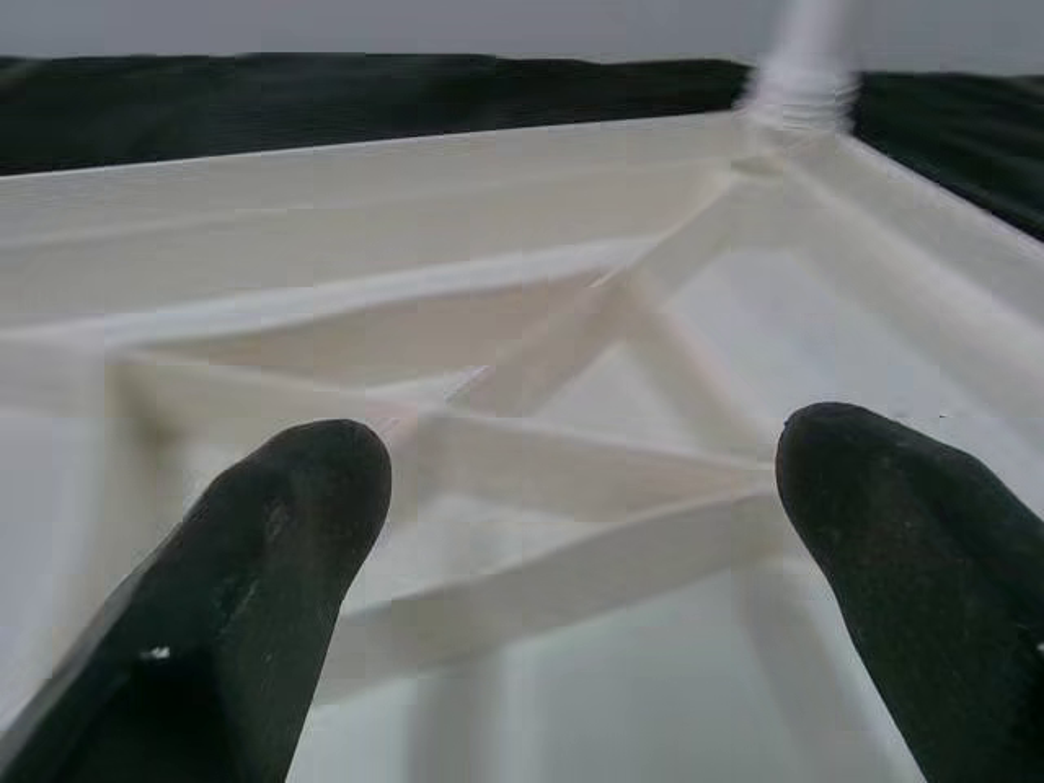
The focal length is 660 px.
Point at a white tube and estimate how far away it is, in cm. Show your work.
Pixel: (803, 88)
Endpoints: (760, 65), (852, 65)
Size in pixels = 852 - 760 = 92 px
Real size ~ 4.2 cm
Depth = focal length * real size / size in pixels = 660 * 4.2 / 92 = 30.1 cm
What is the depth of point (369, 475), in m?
0.096
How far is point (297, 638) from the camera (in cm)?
7.2
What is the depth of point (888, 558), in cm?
7.4
